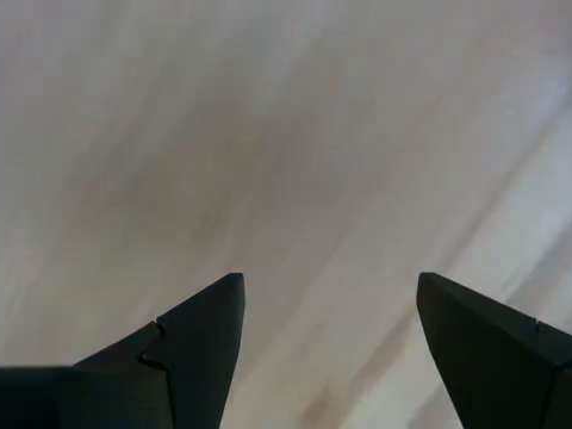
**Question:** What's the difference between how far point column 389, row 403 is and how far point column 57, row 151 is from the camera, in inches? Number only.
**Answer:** 2.8

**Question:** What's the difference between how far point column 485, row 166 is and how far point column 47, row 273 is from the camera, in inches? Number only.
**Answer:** 1.3

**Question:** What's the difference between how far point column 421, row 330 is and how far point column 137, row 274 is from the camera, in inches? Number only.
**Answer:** 1.7

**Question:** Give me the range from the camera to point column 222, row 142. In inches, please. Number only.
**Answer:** 4.5

